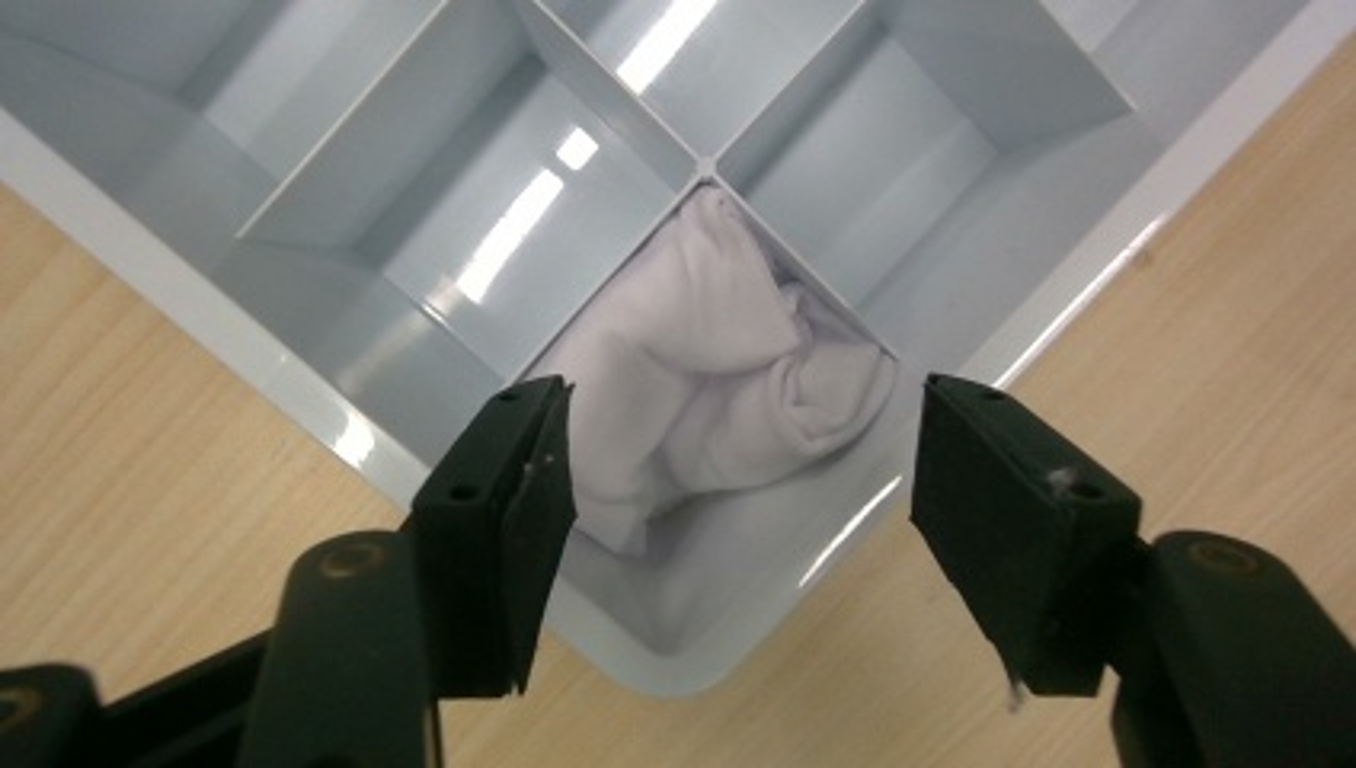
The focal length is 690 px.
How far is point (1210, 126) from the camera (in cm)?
12.1
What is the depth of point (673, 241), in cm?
14.5
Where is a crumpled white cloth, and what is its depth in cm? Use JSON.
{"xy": [721, 385], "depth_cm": 15.4}
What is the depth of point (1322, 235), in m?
0.209
